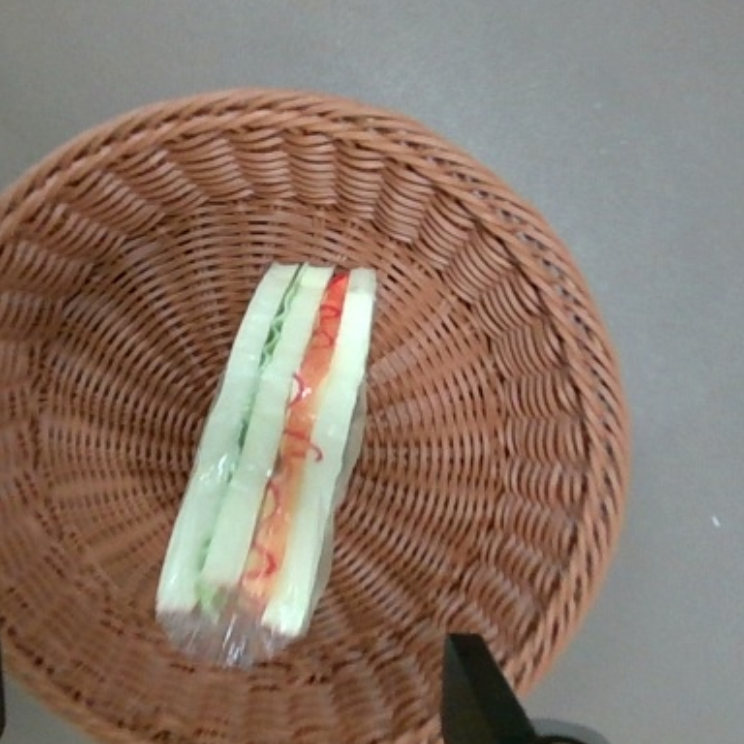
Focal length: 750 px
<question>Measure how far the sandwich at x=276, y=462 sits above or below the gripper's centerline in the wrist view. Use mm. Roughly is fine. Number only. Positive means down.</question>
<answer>-16</answer>
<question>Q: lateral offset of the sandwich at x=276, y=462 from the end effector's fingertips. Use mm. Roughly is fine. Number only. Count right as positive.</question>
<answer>10</answer>
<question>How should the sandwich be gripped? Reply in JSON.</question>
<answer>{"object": "sandwich", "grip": "gentle, across its narrow sides", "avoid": "squeezing hard or tearing the wrap"}</answer>
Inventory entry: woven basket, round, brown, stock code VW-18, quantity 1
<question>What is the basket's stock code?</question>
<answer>The basket's stock code is VW-18.</answer>
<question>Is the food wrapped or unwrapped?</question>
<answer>Wrapped in clear plastic</answer>
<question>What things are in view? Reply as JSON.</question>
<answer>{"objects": ["wrapped sandwich", "round woven basket", "grey surface", "black gripper parts"]}</answer>
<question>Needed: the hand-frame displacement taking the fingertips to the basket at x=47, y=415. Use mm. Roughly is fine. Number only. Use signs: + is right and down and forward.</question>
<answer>-98, -15, 194</answer>
